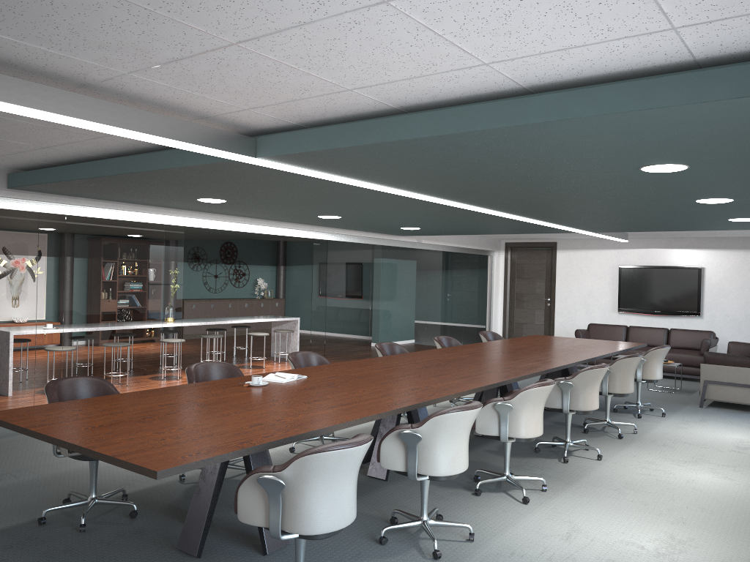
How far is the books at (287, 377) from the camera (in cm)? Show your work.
Opposite edges: (266, 375), (306, 378)
True size ≈ 26.3 cm
Apparent size = √((306 - 266)² + (378 - 375)²) = 40 px
Focal length ≈ 650 px
Distance from the camera = focal length · true size / apparent size = 650 · 26.3 / 40 = 427.4 cm
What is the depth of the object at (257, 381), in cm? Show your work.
Opposite edges: (244, 383), (268, 383)
True size ≈ 15.2 cm
Apparent size = 268 - 244 = 24 px
Distance from the camera = focal length · true size / apparent size = 650 · 15.2 / 24 = 411.7 cm
